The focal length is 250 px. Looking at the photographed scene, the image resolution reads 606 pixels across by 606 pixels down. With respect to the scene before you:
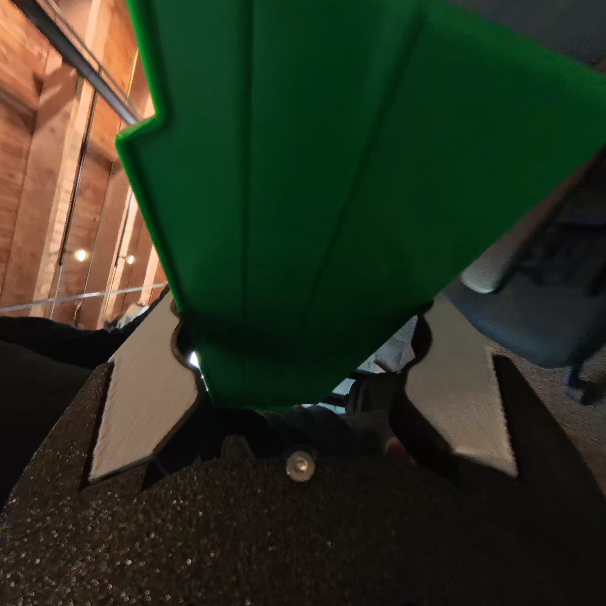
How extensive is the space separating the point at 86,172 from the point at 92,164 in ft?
0.515

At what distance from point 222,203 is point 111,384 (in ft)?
0.198

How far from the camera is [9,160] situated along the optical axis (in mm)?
2381

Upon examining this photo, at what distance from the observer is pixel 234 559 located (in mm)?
40

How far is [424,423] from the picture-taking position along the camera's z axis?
0.210ft

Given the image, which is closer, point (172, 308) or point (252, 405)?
point (172, 308)

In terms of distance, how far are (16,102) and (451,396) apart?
3.935 m

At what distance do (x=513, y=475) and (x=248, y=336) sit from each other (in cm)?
10.1

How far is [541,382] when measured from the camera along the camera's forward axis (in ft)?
2.698

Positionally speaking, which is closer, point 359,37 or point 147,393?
point 359,37

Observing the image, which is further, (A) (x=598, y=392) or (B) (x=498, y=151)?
(A) (x=598, y=392)

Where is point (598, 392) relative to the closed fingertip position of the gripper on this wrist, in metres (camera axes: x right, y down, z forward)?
(0.794, 0.255, 0.531)

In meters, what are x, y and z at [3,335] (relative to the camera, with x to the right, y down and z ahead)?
(-0.382, 0.041, 0.324)

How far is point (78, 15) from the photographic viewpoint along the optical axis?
8.042ft

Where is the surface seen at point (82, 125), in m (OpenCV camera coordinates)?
(-2.443, -1.967, 2.822)

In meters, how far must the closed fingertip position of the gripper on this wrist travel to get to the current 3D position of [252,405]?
0.111

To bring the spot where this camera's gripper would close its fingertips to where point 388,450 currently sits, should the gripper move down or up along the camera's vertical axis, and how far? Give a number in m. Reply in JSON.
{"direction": "down", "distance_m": 0.100}

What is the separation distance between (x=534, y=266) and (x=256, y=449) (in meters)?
0.548

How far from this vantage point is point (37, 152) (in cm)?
254.4

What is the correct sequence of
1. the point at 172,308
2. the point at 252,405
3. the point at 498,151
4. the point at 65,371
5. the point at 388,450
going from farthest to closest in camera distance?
the point at 65,371, the point at 252,405, the point at 388,450, the point at 172,308, the point at 498,151

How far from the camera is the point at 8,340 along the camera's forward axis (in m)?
0.323

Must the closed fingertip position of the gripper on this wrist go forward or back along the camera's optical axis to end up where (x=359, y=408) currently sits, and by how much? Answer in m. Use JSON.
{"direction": "forward", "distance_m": 0.947}

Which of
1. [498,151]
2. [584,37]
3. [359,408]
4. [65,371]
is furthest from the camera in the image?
[359,408]

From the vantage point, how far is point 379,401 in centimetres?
106.8

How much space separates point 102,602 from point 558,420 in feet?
3.638

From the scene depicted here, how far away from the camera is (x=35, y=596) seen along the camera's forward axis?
0.039 m

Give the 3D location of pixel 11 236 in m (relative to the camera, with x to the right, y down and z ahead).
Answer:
(-2.946, -0.675, 2.572)
